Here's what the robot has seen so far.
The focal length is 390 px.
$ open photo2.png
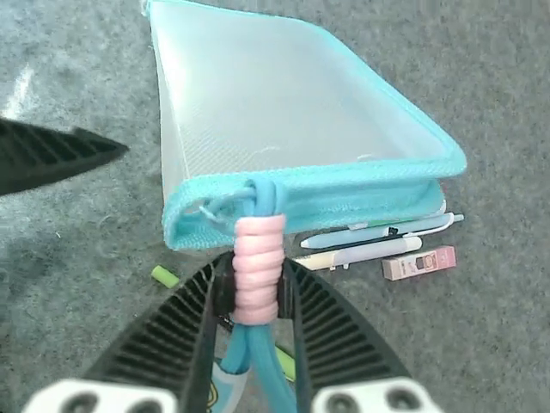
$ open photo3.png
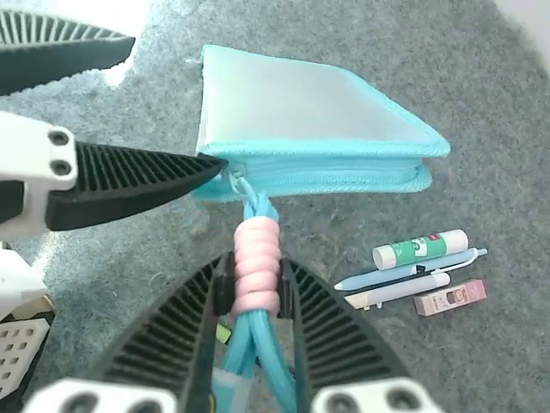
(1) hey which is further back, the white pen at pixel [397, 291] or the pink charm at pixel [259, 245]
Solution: The white pen
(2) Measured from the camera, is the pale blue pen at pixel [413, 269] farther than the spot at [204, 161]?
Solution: Yes
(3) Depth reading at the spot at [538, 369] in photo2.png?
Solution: Around 34.8 centimeters
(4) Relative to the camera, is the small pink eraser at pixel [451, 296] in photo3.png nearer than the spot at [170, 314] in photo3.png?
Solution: No
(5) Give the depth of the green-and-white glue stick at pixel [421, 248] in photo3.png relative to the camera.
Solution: Around 33.5 centimeters
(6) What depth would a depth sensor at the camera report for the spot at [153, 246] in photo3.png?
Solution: Around 31.6 centimeters
